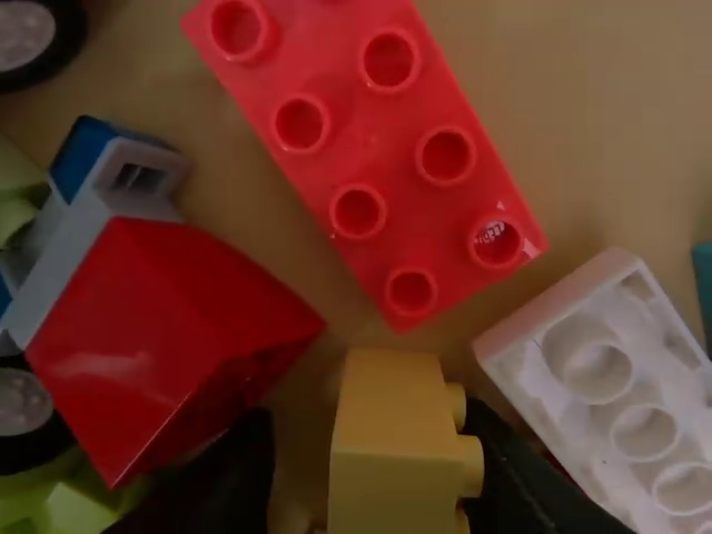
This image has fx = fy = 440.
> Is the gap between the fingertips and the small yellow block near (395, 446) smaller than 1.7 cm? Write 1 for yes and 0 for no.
0
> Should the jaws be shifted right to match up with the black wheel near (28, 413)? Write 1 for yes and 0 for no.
0
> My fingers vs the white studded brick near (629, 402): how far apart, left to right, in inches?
1.9 in right
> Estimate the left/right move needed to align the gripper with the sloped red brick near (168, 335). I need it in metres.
0.028 m left
